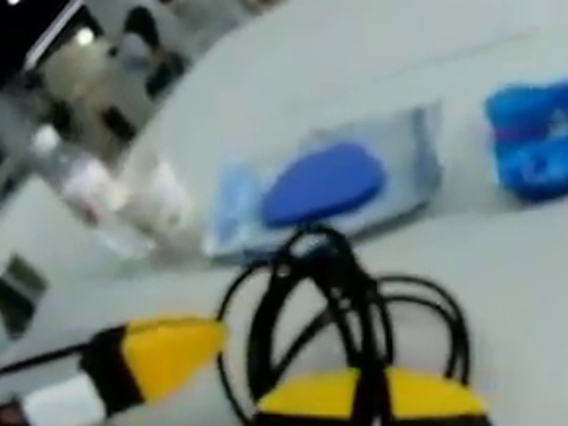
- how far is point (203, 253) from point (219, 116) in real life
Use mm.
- around 292 millimetres
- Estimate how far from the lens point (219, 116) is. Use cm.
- around 61.0 centimetres
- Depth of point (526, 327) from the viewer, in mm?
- around 168 millimetres
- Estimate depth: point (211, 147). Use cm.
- around 54.5 centimetres
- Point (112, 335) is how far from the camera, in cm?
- around 16.8 centimetres
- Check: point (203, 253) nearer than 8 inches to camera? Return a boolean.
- false
